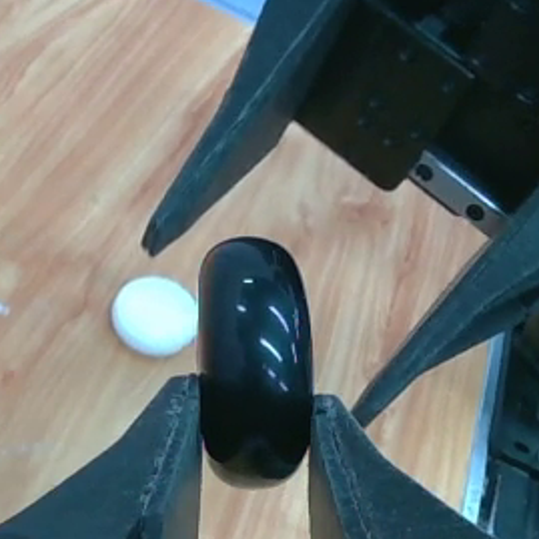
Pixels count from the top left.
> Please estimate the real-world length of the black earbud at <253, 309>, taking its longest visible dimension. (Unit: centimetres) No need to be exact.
5 centimetres.
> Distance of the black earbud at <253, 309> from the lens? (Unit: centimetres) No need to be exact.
14 centimetres.
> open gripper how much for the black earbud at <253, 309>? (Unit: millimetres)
20 millimetres.
